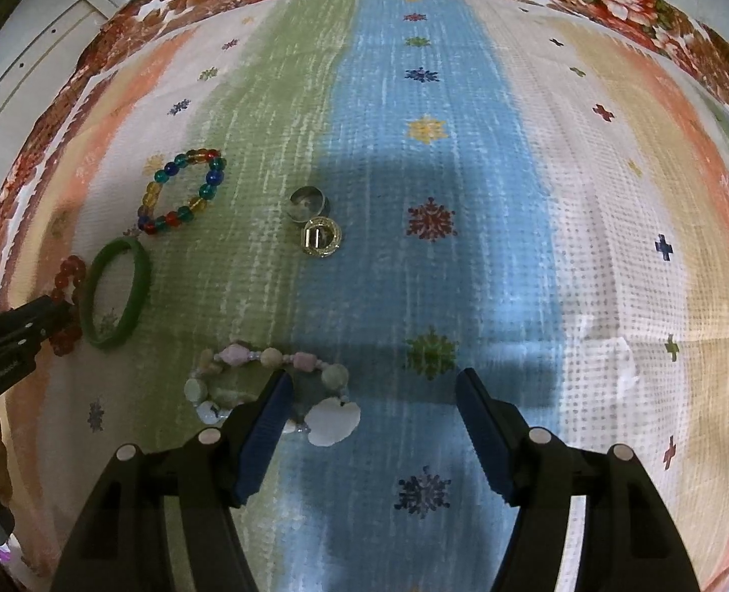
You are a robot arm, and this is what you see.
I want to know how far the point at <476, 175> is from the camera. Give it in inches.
5.4
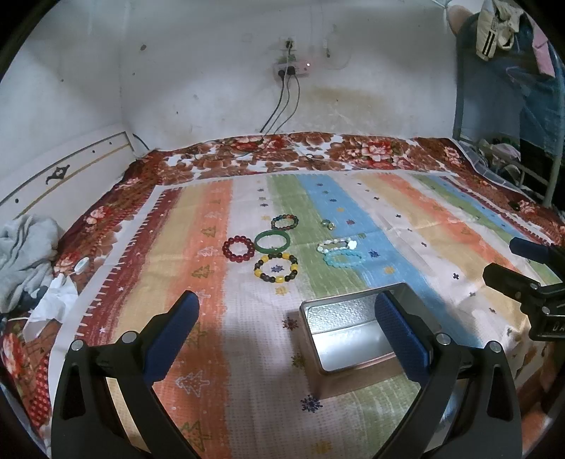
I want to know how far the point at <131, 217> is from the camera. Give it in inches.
21.1
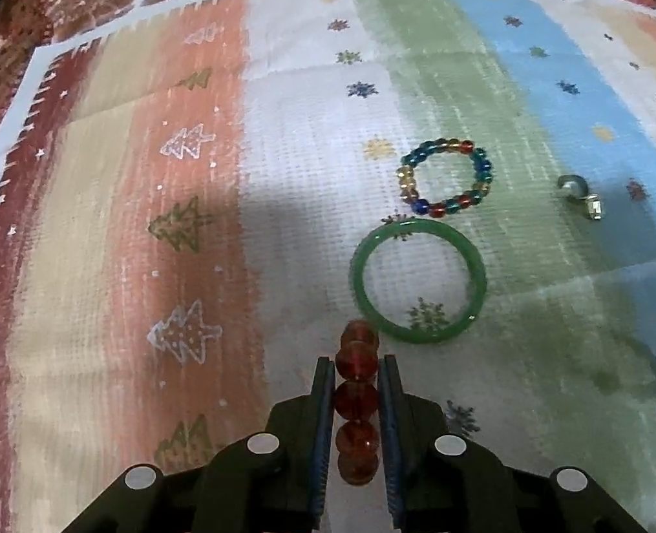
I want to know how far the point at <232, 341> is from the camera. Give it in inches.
8.0
